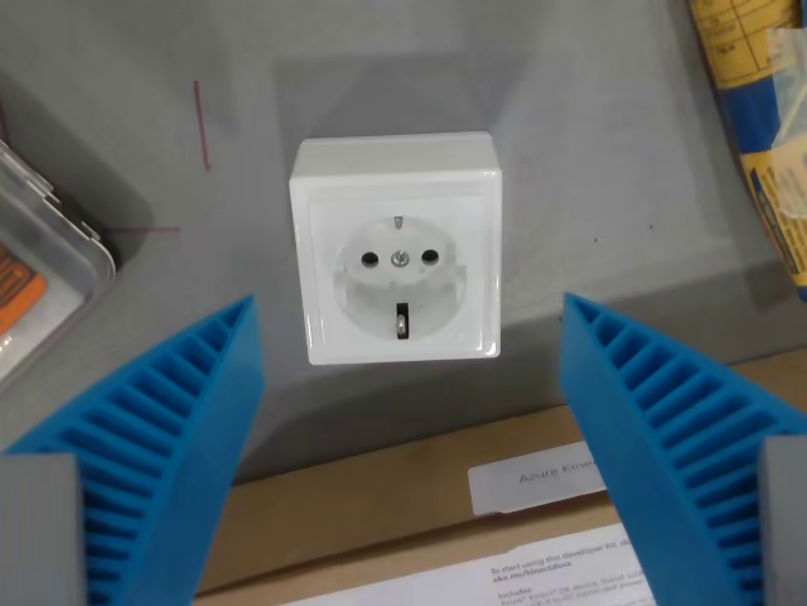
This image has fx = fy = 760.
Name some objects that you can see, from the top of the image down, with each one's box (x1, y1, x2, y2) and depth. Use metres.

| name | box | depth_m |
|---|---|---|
| yellow and blue tube | [688, 0, 807, 300] | 0.222 |
| white power socket | [290, 133, 502, 365] | 0.233 |
| clear plastic case | [0, 141, 116, 390] | 0.249 |
| brown cardboard box | [197, 348, 807, 606] | 0.266 |

